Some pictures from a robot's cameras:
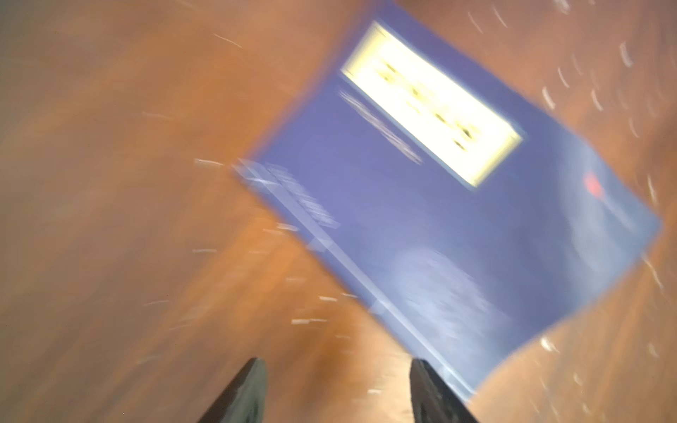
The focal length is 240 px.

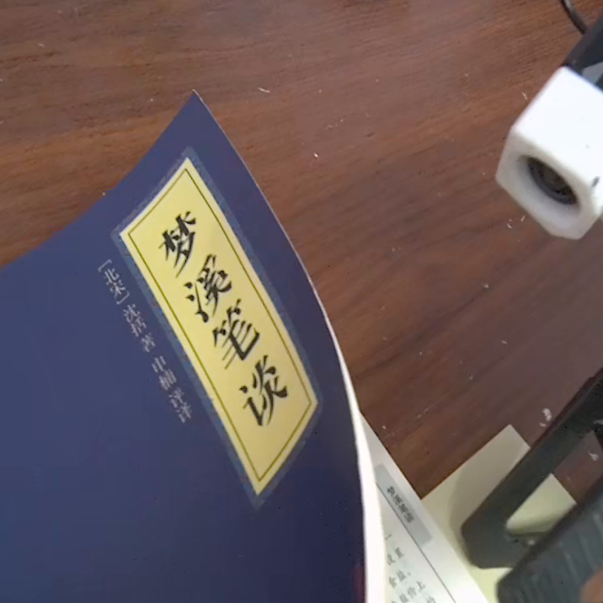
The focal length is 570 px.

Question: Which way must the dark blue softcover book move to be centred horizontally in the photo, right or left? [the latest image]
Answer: right

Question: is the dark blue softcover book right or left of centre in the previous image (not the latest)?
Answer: right

